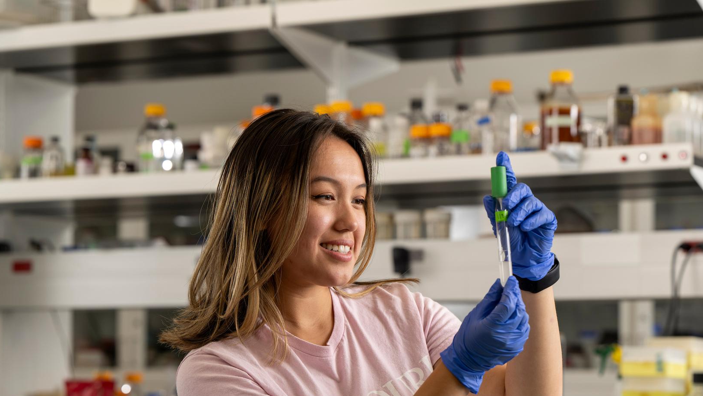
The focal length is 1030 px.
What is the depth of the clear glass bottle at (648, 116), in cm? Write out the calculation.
Opposite edges: (647, 93), (646, 144)
Actual span ≈ 13.2 cm
Apparent span = √((647 - 646)² + (144 - 93)²) = 51 px
Distance = focal length × actual span / apparent span = 1030 × 13.2 / 51 = 266.6 cm
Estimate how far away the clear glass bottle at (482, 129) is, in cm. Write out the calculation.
Opposite edges: (481, 99), (481, 153)
Actual span ≈ 15.1 cm
Apparent span = 153 - 99 = 54 px
Distance = focal length × actual span / apparent span = 1030 × 15.1 / 54 = 288.0 cm
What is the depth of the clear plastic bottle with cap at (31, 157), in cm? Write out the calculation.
Opposite edges: (33, 135), (29, 178)
Actual span ≈ 14.0 cm
Apparent span = √((33 - 29)² + (178 - 135)²) = 43 px
Distance = focal length × actual span / apparent span = 1030 × 14.0 / 43 = 335.3 cm
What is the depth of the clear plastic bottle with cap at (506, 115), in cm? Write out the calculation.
Opposite edges: (499, 79), (509, 151)
Actual span ≈ 20.5 cm
Apparent span = √((509 - 499)² + (151 - 79)²) = 73 px
Distance = focal length × actual span / apparent span = 1030 × 20.5 / 73 = 289.2 cm
